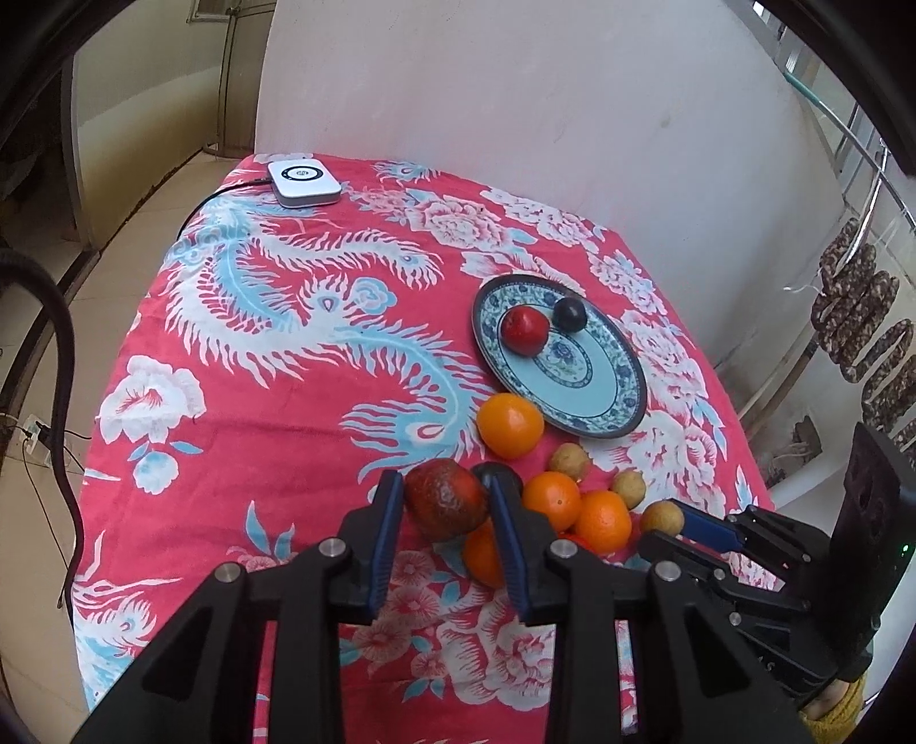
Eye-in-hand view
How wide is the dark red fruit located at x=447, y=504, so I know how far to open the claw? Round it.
3 centimeters
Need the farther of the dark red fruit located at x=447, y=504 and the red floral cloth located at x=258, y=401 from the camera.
the red floral cloth
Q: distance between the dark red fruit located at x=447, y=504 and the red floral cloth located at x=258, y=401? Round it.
11 centimeters
